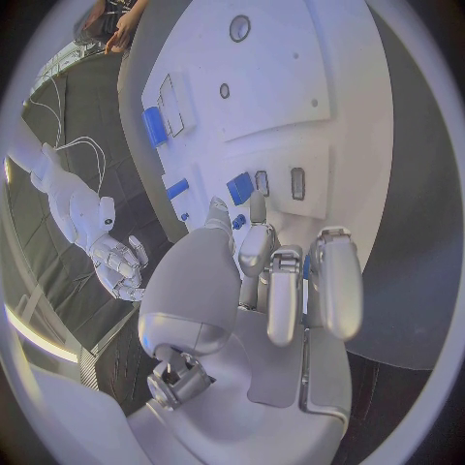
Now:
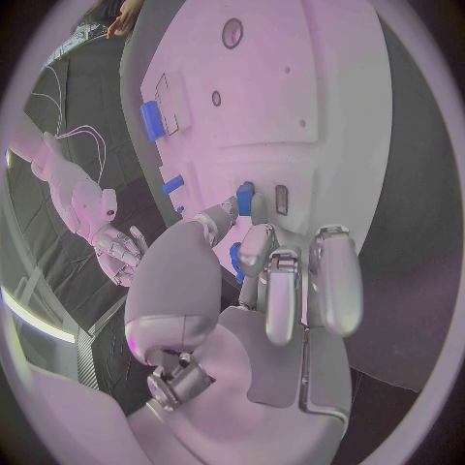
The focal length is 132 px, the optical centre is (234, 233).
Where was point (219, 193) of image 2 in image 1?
[227, 191]
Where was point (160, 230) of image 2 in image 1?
[162, 245]
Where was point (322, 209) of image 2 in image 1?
[338, 188]
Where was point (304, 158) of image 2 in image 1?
[318, 138]
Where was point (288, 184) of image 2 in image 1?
[304, 165]
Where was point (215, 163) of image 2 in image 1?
[223, 159]
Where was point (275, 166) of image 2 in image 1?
[289, 149]
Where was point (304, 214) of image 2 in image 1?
[322, 195]
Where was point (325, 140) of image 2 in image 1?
[337, 118]
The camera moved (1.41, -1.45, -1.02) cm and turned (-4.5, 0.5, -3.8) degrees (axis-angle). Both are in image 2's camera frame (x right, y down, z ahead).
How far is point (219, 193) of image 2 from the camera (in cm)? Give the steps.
Match in image 1: (227, 191)
Lens distortion: too large to triangulate
Depth ≈ 17.8 cm
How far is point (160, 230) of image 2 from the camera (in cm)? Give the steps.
Match in image 1: (162, 245)
Lens distortion: too large to triangulate
Depth ≈ 119.3 cm
